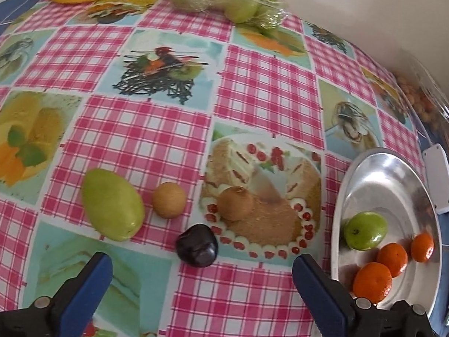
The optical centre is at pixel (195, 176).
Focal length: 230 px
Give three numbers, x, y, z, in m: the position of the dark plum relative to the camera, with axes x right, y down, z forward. [-0.002, 0.039, 0.142]
